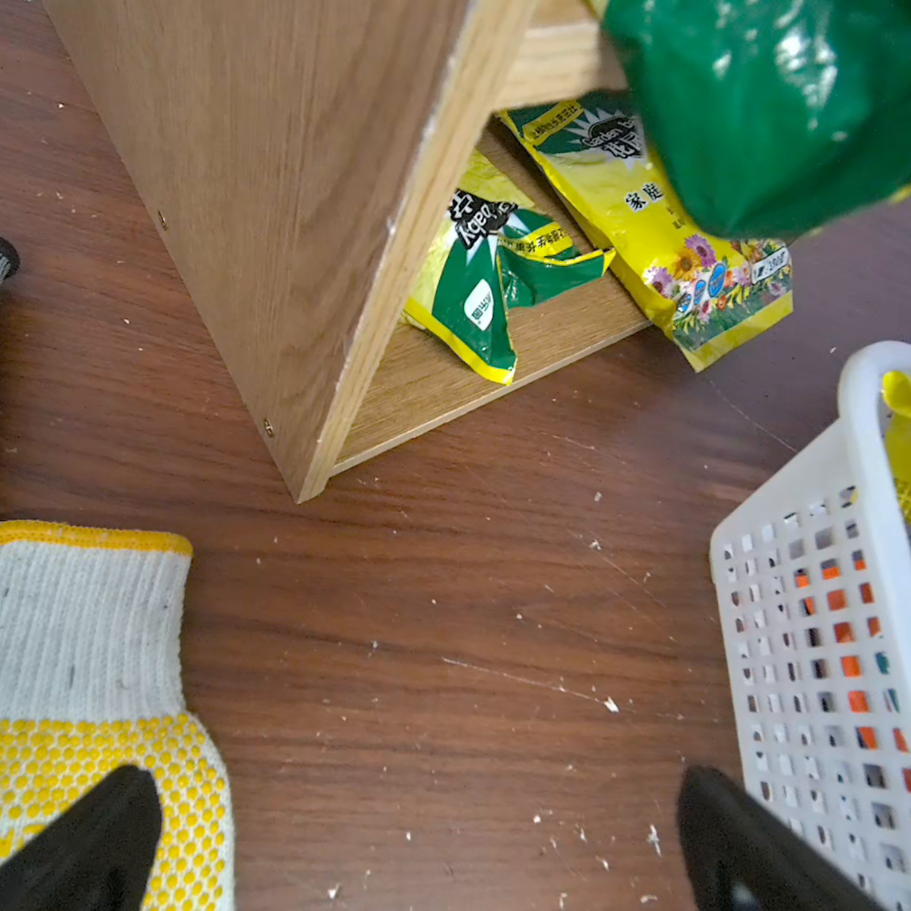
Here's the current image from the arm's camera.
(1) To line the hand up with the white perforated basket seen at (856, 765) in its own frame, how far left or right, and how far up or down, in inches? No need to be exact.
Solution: Right 6 inches, down 3 inches
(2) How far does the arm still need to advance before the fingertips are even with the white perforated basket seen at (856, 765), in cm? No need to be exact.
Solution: 5 centimetres
